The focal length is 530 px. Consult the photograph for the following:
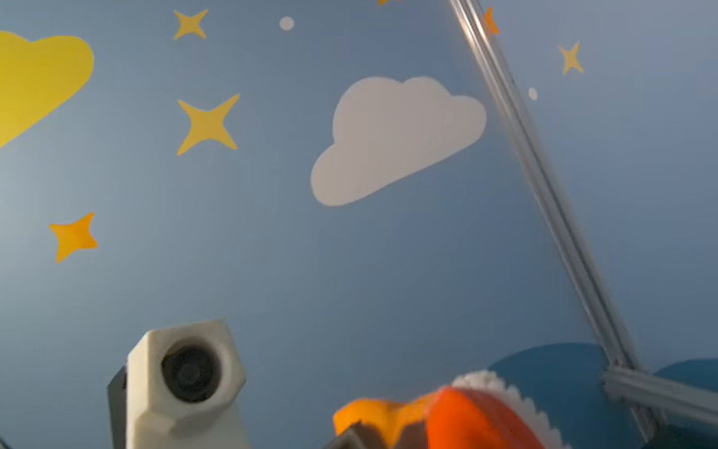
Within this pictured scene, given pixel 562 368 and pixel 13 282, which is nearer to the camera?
pixel 13 282

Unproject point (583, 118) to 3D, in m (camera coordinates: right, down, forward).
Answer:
(0.332, -0.147, 0.732)

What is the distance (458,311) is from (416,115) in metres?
0.300

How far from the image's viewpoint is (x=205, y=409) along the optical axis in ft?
0.639

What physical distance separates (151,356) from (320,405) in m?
0.627

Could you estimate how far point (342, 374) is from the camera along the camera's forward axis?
79.8 cm

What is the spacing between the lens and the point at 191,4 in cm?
79.0

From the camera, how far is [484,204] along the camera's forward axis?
0.865 meters

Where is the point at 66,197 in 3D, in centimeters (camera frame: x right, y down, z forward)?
(-37.3, -4.0, 74.1)

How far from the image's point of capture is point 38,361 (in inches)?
28.52

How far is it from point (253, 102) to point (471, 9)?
0.394m

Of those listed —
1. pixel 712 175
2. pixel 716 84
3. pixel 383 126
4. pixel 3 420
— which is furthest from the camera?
pixel 383 126

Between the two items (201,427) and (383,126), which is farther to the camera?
(383,126)

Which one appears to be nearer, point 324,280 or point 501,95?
point 324,280

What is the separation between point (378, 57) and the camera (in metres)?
0.846

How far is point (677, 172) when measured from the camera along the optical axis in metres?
0.617

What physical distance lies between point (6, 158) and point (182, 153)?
0.677 feet

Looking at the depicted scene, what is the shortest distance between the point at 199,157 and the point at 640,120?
0.603m

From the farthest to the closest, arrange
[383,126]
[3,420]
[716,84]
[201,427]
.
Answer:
[383,126]
[3,420]
[716,84]
[201,427]

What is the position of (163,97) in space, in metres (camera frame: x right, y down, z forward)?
(-0.272, -0.175, 0.774)

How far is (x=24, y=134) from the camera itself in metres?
0.735

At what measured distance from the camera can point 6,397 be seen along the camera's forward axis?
0.716 m

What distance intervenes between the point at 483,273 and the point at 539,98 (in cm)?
28.0
